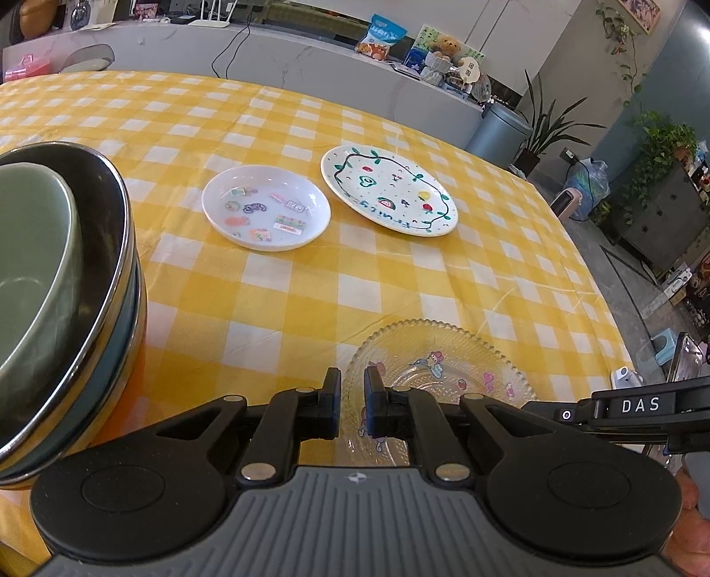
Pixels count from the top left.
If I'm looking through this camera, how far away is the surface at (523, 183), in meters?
0.564 m
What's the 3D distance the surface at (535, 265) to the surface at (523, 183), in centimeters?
29.4 cm
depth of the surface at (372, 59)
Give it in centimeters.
138.1 cm
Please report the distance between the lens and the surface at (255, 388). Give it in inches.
6.5 in
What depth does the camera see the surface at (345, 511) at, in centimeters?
4.9 cm
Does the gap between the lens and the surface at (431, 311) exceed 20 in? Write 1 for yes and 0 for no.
0
